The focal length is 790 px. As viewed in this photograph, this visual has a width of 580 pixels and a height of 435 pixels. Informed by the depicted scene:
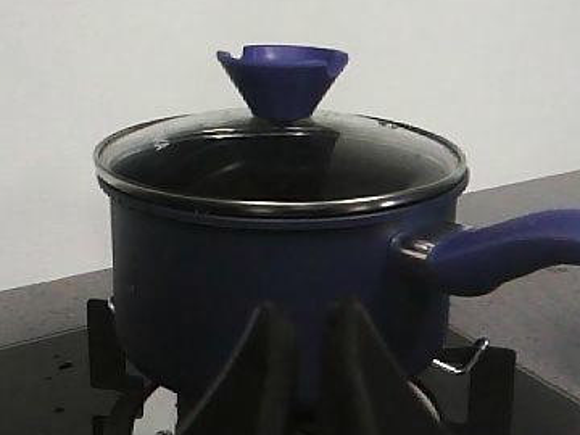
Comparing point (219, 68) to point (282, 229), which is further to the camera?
point (219, 68)

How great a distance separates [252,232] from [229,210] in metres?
0.012

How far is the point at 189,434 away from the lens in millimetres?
81

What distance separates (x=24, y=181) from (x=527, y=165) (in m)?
0.505

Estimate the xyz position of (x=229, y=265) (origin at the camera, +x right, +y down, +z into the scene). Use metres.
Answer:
(-0.022, 0.017, 0.296)

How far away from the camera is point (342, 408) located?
3.41 inches

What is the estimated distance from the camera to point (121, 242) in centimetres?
32.7

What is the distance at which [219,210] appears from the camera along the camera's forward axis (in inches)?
11.44

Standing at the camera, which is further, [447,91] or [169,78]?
[447,91]

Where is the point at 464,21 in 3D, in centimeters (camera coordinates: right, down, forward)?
(16.4, -18.3, 72.8)

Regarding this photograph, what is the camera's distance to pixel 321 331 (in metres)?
0.102

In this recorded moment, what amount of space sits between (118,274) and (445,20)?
48.0cm

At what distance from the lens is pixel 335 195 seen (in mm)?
296

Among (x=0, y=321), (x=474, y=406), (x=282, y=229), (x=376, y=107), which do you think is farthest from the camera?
(x=376, y=107)

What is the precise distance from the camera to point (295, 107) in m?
0.347

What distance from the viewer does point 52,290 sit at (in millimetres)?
583

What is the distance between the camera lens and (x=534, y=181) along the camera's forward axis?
0.811 m

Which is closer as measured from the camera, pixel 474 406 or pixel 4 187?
pixel 474 406

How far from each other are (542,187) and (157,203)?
1.898 ft

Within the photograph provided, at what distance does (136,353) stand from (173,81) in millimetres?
309

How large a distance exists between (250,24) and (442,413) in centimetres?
34.7

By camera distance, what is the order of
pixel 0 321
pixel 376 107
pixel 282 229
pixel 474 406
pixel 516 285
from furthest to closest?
1. pixel 376 107
2. pixel 516 285
3. pixel 0 321
4. pixel 474 406
5. pixel 282 229

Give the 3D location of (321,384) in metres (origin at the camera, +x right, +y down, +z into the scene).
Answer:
(0.004, 0.020, 0.101)
